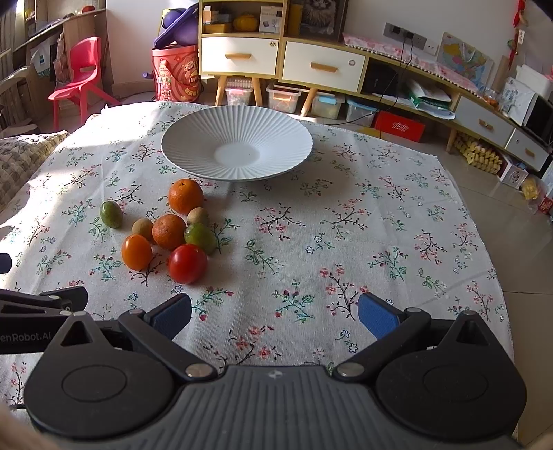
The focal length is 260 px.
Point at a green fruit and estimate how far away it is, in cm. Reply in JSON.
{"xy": [200, 237], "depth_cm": 24.1}
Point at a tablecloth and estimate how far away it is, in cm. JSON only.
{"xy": [380, 225], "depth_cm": 31.1}
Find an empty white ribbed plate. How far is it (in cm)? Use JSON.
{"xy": [237, 143], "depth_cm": 38.4}
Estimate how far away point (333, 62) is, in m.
0.951
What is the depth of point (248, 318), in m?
0.216
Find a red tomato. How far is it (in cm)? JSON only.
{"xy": [187, 263], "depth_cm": 21.5}
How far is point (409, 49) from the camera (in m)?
0.902
